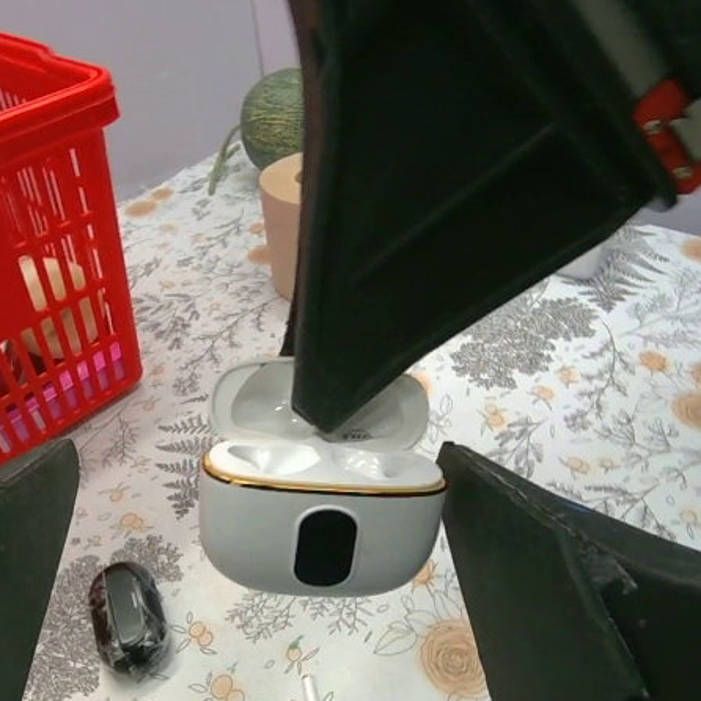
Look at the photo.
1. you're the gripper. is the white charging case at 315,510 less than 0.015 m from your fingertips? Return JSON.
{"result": false}
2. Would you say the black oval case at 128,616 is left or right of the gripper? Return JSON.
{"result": "left"}
